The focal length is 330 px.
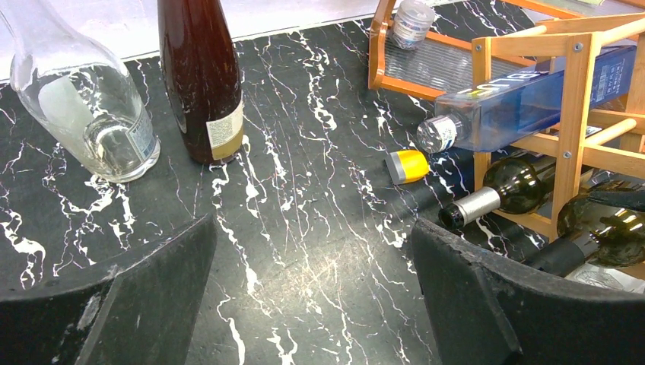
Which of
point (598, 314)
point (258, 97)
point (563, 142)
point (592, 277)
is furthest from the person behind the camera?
point (258, 97)

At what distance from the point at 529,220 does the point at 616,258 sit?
4.62 inches

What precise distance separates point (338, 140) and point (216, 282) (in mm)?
251

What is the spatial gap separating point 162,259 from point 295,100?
0.42 m

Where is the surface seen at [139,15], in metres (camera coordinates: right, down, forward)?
(-0.245, -0.235, 0.450)

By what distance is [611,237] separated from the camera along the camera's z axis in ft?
0.93

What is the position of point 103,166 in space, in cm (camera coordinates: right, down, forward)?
(-23.2, -2.0, 35.4)

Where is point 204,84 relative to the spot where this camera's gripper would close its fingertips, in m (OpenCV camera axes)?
(-0.099, -0.109, 0.147)

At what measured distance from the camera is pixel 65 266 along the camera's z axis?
34.7cm

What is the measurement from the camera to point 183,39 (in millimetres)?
260

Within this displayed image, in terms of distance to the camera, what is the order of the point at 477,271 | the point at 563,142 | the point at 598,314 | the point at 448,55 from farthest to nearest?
the point at 448,55
the point at 563,142
the point at 477,271
the point at 598,314

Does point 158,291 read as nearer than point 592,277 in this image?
Yes

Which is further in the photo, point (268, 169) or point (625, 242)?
point (268, 169)

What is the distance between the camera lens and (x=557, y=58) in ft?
1.18

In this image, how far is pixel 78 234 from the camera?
0.36 metres

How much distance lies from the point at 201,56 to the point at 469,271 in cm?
26.4

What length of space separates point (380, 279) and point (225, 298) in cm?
18.4

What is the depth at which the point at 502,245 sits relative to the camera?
17.79 inches

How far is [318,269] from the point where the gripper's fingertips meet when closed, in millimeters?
259

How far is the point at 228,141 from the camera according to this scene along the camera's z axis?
379 millimetres

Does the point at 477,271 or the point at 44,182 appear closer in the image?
the point at 477,271

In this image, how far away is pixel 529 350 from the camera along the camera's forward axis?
0.220 feet

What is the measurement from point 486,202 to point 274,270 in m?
0.25

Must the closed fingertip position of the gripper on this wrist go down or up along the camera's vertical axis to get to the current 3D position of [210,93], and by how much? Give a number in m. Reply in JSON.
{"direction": "up", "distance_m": 0.104}

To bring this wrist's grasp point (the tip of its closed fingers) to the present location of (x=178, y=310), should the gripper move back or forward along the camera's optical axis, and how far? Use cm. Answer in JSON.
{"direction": "back", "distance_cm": 3.9}

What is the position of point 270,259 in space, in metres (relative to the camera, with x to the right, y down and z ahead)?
(-0.055, 0.087, 0.389)

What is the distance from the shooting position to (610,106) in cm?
40.4
